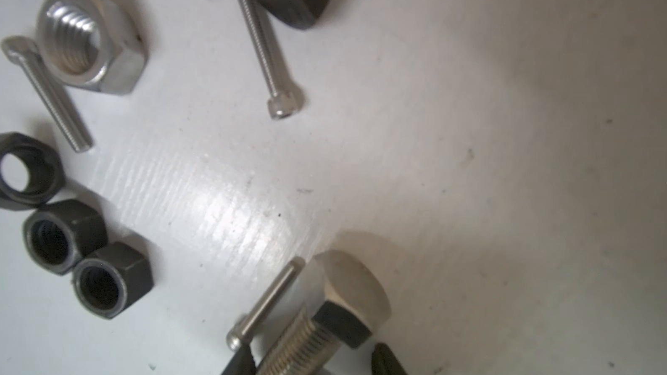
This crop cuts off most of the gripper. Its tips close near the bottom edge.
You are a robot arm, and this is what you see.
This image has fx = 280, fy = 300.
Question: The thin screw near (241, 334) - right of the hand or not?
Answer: No.

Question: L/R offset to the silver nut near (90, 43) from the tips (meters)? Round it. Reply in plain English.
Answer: The side-to-side move that centers the gripper on the silver nut near (90, 43) is 0.07 meters to the left.

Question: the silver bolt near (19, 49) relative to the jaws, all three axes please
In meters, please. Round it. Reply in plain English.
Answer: Along the gripper's own axes, the silver bolt near (19, 49) is offset from the fingertips by 0.09 meters to the left, 0.09 meters up and 0.04 meters forward.

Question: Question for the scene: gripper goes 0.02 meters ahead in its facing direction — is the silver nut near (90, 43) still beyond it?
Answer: Yes.

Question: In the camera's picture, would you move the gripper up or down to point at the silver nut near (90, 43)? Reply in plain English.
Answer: To aim directly at the silver nut near (90, 43), the end effector must shift, in its own camera frame, up.

